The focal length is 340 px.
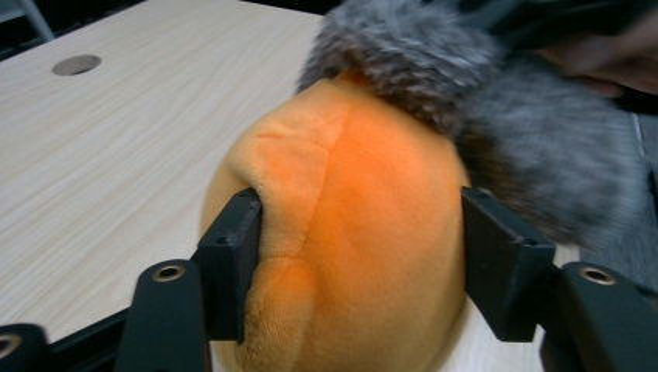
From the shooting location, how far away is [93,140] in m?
0.294

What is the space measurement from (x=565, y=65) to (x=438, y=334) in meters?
0.122

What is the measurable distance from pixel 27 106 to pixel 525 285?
1.435 feet

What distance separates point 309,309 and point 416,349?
0.098 feet

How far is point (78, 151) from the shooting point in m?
0.285

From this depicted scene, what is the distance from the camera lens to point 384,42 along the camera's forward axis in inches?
4.48

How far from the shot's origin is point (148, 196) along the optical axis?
0.250 meters

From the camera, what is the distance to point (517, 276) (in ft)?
0.237

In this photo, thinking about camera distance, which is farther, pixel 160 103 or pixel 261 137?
pixel 160 103

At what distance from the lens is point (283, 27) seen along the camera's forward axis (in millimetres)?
454

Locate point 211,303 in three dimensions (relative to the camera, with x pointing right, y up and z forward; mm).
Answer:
(-25, -25, 72)

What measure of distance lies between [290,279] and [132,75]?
1.267 ft

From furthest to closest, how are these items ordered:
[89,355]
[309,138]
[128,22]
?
1. [128,22]
2. [309,138]
3. [89,355]

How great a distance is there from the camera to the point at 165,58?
395mm

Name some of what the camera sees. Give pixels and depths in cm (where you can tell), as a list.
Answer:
- orange plush ball (349, 233)
- grey fuzzy cover (497, 123): 12.5 cm

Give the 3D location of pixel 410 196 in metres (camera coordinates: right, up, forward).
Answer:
(0.025, -0.003, 0.103)

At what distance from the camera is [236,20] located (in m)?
0.469

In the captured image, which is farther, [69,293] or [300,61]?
[300,61]
